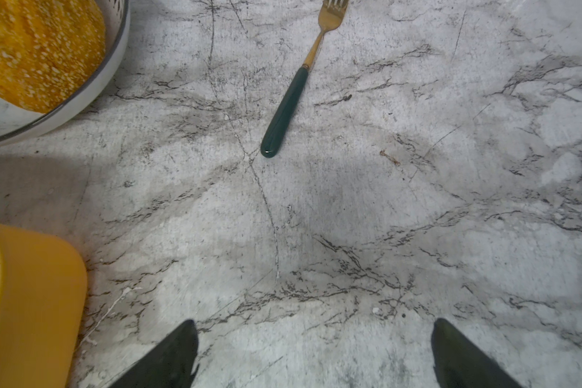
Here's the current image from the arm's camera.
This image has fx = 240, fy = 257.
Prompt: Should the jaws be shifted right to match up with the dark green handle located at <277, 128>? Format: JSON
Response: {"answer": false}

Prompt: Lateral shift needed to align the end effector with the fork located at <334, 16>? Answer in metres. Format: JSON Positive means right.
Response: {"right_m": 0.017}

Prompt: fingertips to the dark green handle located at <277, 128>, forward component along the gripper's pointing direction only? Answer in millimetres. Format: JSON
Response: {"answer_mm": 142}

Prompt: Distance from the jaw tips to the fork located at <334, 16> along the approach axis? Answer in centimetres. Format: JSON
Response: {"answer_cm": 23.2}

